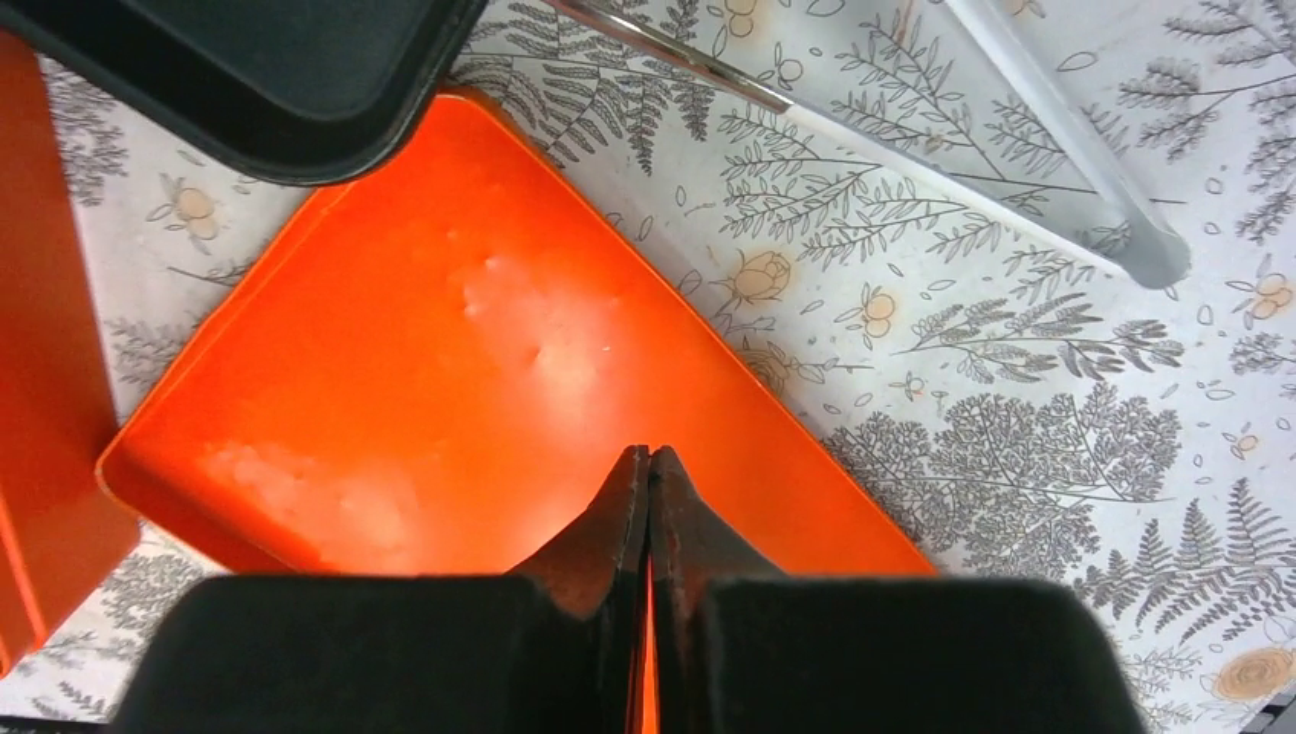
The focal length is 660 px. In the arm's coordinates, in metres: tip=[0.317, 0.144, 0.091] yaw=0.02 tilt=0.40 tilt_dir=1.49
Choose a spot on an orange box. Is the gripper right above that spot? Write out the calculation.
Orange box: pixel (69, 534)
Where the gripper would land: (642, 309)
Error right in the image ≈ -0.199 m
Error up in the image ≈ -0.066 m
Image right, in the arm's axes = (cos(yaw), sin(yaw)) = (cos(0.02), sin(0.02)) = (1.000, 0.020)
Image up, in the arm's axes = (-sin(yaw), cos(yaw)) = (-0.020, 1.000)
Move = error right × image right + error up × image up = -0.199 × (1.000, 0.020) + (-0.066) × (-0.020, 1.000) = (-0.198, -0.070) m
New position = tip + move = (0.317, 0.144) + (-0.198, -0.070) = (0.119, 0.074) m
Length of the move = √((-0.198)² + (-0.070)²) = 0.210 m
Lined up (within 0.02 m)? 0.210 ≥ 0.02, so no
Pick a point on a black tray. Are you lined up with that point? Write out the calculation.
Black tray: pixel (289, 83)
Where the gripper would land: (642, 309)
Error right in the image ≈ -0.102 m
Error up in the image ≈ 0.073 m
Image right, in the arm's axes = (cos(yaw), sin(yaw)) = (cos(0.02), sin(0.02)) = (1.000, 0.020)
Image up, in the arm's axes = (-sin(yaw), cos(yaw)) = (-0.020, 1.000)
Move = error right × image right + error up × image up = -0.102 × (1.000, 0.020) + 0.073 × (-0.020, 1.000) = (-0.103, 0.071) m
New position = tip + move = (0.317, 0.144) + (-0.103, 0.071) = (0.214, 0.215) m
Length of the move = √((-0.103)² + 0.071²) = 0.125 m
Lined up (within 0.02 m)? 0.125 ≥ 0.02, so no
